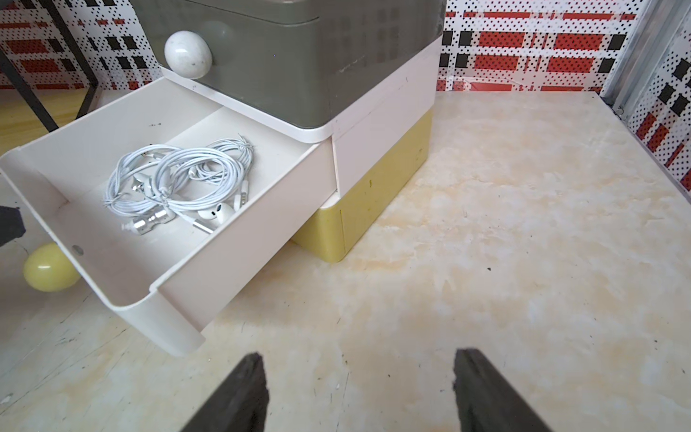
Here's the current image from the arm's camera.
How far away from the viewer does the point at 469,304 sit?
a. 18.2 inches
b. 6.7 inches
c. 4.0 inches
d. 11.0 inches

d

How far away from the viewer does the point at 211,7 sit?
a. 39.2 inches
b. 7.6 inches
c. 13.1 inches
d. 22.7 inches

b

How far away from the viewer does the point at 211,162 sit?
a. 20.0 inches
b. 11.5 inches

b

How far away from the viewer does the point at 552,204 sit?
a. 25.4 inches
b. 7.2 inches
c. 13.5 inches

c

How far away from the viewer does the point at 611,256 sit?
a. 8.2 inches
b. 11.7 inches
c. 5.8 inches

b

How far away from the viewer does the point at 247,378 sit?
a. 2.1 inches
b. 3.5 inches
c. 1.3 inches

b

